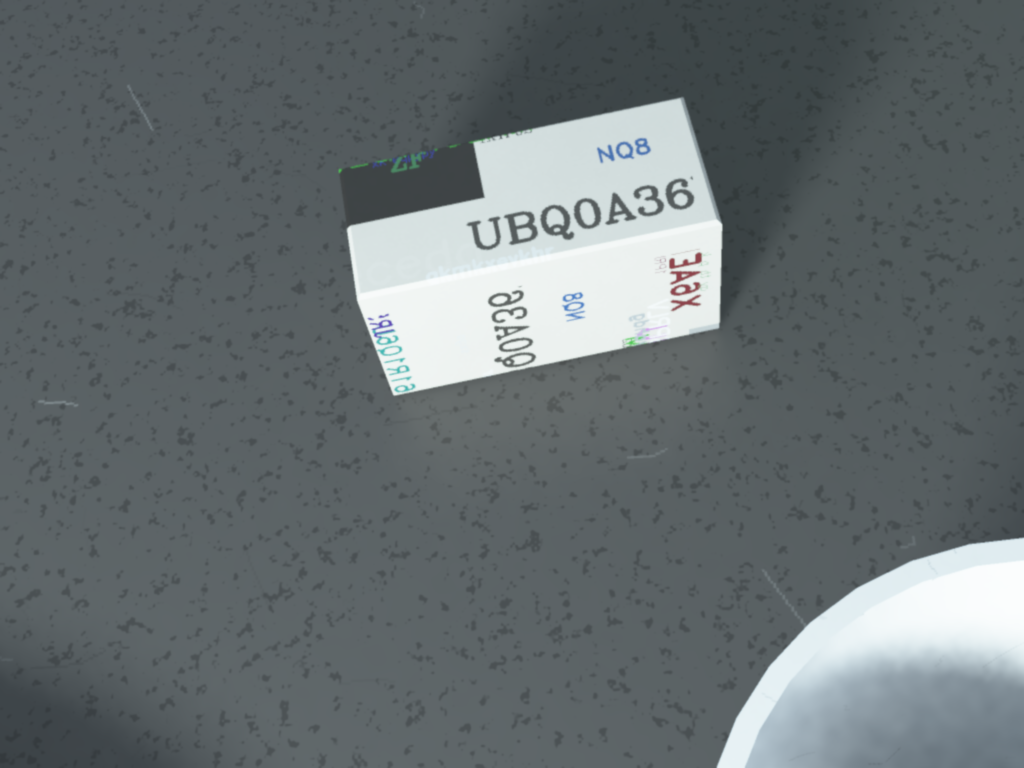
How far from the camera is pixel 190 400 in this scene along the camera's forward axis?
12.32 inches

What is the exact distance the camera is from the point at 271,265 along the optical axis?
12.91 inches

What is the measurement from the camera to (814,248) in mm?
314

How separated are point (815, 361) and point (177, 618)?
0.140m

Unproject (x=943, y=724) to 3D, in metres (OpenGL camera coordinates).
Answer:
(0.065, -0.051, -0.219)

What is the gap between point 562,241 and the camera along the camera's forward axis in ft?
0.900

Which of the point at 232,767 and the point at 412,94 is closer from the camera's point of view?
the point at 232,767

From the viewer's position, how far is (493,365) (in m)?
0.303

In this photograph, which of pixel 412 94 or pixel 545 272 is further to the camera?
pixel 412 94

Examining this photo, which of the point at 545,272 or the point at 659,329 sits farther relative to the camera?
the point at 659,329

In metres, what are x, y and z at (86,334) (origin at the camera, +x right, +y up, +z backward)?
(-0.095, 0.011, -0.324)

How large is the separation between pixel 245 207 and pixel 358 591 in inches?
3.97

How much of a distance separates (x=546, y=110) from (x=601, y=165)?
6.3cm

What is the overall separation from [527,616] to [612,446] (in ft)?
0.131

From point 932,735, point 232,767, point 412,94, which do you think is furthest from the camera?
point 412,94

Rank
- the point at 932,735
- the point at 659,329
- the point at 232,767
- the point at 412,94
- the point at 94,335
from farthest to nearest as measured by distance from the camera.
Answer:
the point at 412,94 > the point at 94,335 > the point at 659,329 > the point at 232,767 > the point at 932,735

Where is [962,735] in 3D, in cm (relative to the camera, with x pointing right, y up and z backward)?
(6.9, -5.4, -22.3)

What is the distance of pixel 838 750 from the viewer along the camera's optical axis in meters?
0.210

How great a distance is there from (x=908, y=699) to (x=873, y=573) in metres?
0.070

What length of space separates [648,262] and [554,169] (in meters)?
0.026

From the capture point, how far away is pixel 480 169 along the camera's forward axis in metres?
0.285

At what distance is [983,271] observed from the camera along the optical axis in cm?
30.7

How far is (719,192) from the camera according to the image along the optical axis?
324mm
